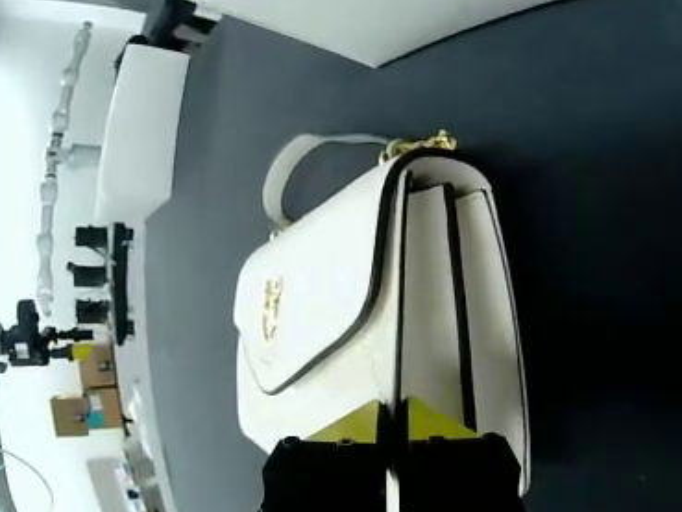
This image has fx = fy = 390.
Need to know the nearer one: the strap at 278,178 or the bag at 370,291.
1: the strap 2: the bag
2
Check whether the distance from the camera to the spot at pixel 196,189 exceeds 100 cm.
1: No 2: Yes
1
What's the depth to the spot at pixel 93,374?
1: 65.3 cm 2: 34.5 cm 3: 235.1 cm 4: 123.9 cm
3
What is the depth value of the spot at pixel 111,195?
1: 306.2 cm 2: 107.0 cm 3: 63.2 cm 4: 181.0 cm
3
Along the viewing direction, how far away is the spot at pixel 170,477?
1: 46.3 cm 2: 82.5 cm
2
depth from camera for the spot at pixel 206,396
1: 354.7 cm 2: 186.2 cm 3: 51.3 cm 4: 97.7 cm
3
